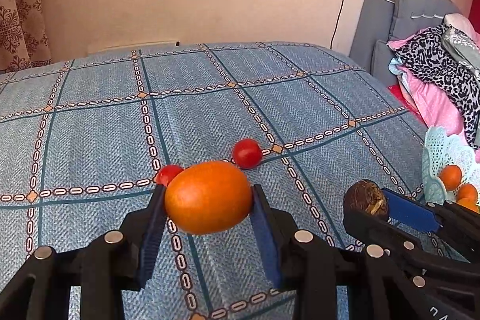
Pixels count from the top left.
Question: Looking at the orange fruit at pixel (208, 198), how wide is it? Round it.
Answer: About 4 centimeters

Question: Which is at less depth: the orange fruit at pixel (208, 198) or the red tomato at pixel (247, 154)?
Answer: The orange fruit

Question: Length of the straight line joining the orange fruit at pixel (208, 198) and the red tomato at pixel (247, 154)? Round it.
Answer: About 13 centimeters

